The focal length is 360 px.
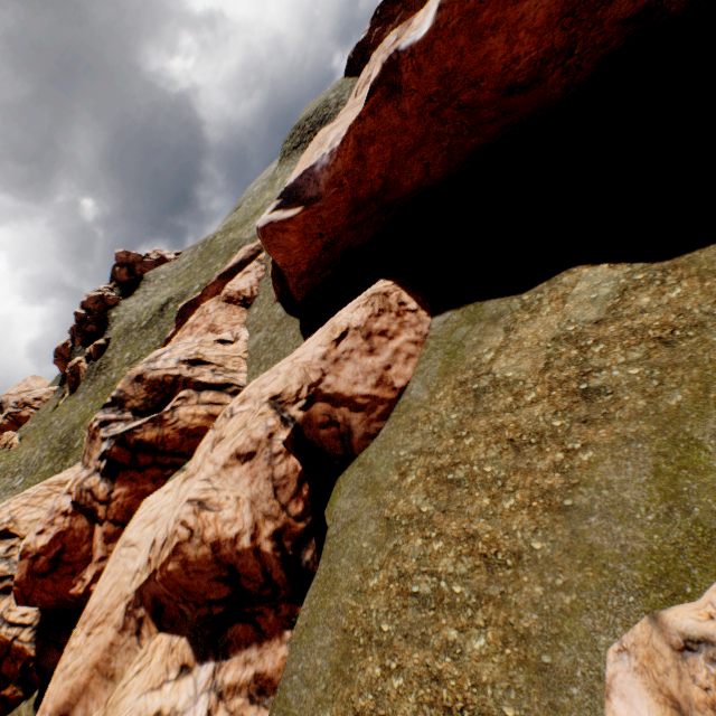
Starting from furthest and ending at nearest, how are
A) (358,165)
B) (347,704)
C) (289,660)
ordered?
(358,165) → (289,660) → (347,704)

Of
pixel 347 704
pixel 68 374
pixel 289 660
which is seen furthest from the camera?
pixel 68 374

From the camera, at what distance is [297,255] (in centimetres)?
2269

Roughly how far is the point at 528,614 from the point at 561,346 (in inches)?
266

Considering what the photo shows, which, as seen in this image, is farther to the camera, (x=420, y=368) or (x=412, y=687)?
(x=420, y=368)

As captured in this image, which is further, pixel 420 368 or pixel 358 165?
pixel 358 165

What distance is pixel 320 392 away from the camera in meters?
14.0

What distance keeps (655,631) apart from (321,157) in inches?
816

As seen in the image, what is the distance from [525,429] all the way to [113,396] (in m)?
24.0

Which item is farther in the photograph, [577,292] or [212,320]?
[212,320]

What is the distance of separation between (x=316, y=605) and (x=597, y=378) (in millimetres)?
10043

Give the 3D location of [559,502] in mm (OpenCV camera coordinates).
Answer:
(4605, 3304, 8164)

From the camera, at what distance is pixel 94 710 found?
42.0ft

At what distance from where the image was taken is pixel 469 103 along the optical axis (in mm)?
16250

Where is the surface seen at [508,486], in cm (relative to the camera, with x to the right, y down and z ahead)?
(384, 327, 914)

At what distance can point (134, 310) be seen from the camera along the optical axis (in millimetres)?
61719

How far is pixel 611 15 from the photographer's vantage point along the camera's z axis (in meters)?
13.5

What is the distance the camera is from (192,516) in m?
11.6

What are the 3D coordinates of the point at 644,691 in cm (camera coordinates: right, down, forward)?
(438, 510, 546)

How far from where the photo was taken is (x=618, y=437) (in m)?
8.12

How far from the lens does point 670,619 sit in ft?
18.5

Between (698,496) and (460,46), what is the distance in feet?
54.5

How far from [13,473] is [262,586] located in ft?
199
